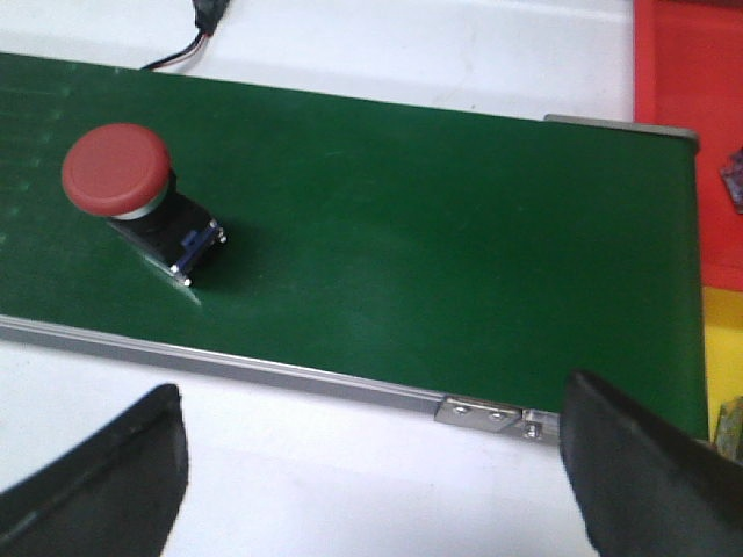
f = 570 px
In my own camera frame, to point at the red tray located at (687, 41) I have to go up.
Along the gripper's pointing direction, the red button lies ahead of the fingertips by 105 mm.
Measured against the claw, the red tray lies right.
